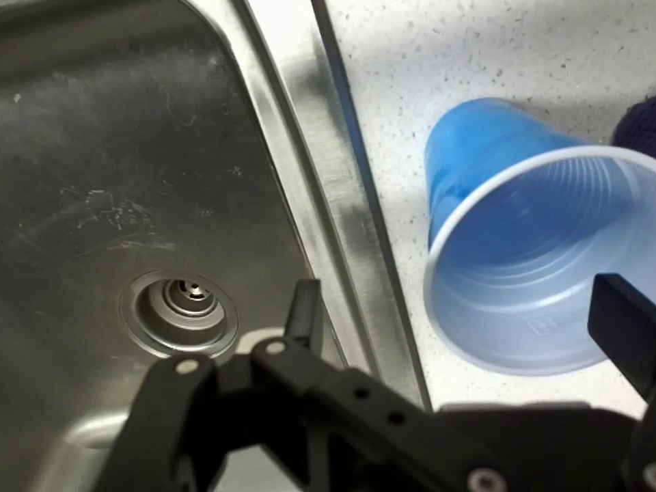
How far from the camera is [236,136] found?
396 millimetres

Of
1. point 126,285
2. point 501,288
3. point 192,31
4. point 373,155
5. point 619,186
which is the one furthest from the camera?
point 126,285

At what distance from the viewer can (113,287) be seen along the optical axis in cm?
48.9

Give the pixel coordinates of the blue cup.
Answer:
(495,157)

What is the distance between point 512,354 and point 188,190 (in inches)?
12.35

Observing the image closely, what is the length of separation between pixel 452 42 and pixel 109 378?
0.489m

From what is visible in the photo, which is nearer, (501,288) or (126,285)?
(501,288)

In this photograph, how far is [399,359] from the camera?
0.341 m

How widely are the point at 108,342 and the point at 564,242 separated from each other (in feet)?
1.519

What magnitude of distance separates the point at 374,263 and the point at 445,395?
133 millimetres

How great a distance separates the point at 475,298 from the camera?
207mm

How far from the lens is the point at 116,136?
0.402 m

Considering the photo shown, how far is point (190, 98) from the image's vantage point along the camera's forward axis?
0.384m

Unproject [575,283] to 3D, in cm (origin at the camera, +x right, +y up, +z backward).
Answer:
(10.4, -1.6, -20.3)

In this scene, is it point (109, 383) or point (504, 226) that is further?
point (109, 383)

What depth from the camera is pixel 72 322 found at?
51.1 cm

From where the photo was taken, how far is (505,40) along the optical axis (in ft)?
0.762

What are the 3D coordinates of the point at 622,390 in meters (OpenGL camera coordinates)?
(0.218, -0.107, -0.357)
